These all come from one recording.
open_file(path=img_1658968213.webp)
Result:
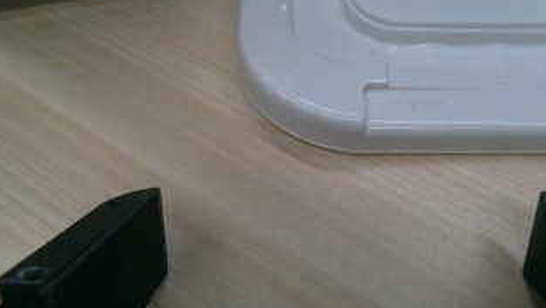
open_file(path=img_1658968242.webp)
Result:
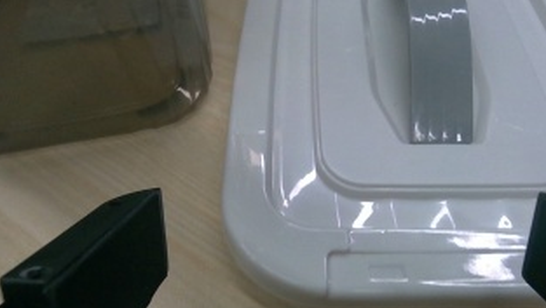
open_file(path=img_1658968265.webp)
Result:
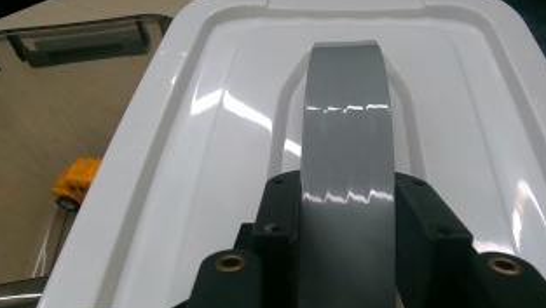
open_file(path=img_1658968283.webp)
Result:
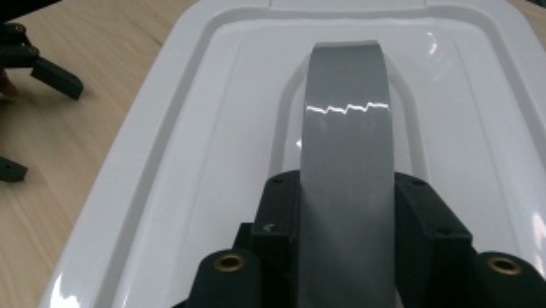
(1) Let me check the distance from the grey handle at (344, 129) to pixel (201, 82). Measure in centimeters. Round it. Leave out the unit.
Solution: 14
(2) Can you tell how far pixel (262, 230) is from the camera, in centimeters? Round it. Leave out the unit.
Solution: 7
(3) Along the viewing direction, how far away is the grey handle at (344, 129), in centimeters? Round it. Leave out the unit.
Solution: 10
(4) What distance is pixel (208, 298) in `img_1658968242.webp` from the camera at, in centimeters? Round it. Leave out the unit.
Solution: 13
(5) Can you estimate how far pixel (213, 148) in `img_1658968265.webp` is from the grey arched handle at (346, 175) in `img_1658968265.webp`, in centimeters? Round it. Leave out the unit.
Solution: 10
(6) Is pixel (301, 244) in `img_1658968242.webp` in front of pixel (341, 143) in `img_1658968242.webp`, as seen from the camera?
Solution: yep
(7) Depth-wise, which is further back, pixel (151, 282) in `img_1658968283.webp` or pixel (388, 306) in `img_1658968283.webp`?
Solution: pixel (151, 282) in `img_1658968283.webp`
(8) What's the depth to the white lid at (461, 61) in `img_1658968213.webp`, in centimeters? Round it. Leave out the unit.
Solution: 12
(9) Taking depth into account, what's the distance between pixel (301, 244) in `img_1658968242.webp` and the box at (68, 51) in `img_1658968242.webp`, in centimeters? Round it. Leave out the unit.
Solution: 16
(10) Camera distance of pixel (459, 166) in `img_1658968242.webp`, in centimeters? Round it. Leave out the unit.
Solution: 14
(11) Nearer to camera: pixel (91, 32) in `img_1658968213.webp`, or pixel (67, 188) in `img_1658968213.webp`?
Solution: pixel (67, 188) in `img_1658968213.webp`
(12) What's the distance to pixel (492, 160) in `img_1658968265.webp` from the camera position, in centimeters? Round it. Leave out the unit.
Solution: 16
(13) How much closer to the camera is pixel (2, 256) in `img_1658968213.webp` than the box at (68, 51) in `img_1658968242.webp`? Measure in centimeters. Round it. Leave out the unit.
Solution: 10
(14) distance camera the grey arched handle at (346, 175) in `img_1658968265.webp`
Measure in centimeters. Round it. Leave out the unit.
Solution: 9
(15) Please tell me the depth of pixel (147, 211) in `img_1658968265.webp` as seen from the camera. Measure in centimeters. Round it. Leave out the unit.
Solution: 16
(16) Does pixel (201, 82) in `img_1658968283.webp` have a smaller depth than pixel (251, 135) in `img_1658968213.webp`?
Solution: nope
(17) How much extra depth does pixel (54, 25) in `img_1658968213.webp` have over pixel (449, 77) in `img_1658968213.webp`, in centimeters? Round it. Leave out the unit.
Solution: 4
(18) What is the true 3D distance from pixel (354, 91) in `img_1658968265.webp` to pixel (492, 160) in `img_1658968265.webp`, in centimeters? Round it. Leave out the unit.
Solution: 8
